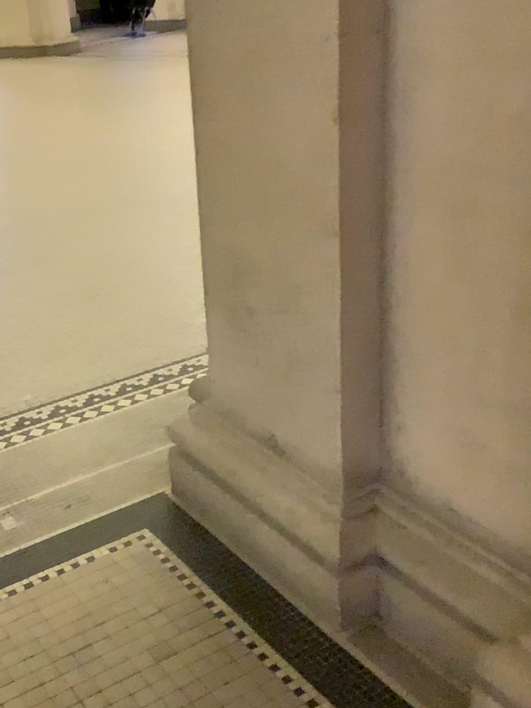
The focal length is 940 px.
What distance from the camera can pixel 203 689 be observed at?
1902 millimetres

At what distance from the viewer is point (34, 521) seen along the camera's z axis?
2.48 m

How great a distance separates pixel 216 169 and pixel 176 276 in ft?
6.91

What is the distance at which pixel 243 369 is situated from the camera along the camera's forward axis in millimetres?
2276

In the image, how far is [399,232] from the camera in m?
1.84

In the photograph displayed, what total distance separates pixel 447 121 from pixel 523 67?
19 centimetres

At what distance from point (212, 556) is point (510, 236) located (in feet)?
3.75

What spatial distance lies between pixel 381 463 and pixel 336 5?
96 cm

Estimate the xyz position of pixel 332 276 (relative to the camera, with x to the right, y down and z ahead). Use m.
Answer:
(0.13, -0.16, 1.88)

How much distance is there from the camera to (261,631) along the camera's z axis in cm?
205

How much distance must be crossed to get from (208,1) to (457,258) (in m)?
0.78

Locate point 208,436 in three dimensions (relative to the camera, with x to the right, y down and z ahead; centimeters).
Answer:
(-15, 21, 241)

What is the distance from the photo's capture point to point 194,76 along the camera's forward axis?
2.08m

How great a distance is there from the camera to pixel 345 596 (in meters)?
2.06

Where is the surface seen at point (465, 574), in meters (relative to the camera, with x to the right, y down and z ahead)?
(0.38, 0.42, 1.86)

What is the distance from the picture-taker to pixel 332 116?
175cm

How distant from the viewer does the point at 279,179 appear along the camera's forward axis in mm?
1931
